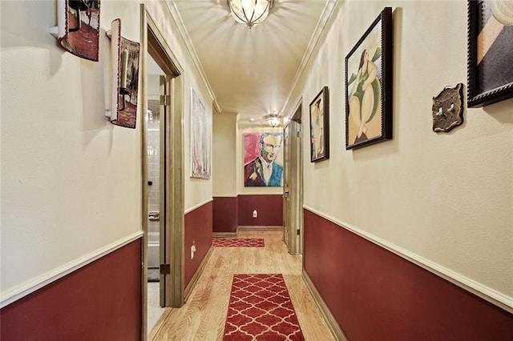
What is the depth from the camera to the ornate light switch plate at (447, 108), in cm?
91.0
